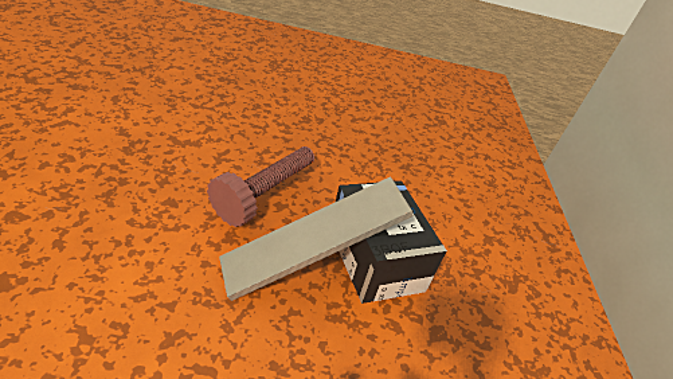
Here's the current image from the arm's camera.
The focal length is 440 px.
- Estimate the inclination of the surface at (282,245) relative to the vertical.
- roughly 62°
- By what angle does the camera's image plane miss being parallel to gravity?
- roughly 38°
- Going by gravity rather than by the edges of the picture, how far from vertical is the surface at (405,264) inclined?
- roughly 1°
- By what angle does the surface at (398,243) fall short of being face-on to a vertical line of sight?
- roughly 0°
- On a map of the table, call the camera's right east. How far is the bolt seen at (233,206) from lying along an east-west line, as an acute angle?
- roughly 53°
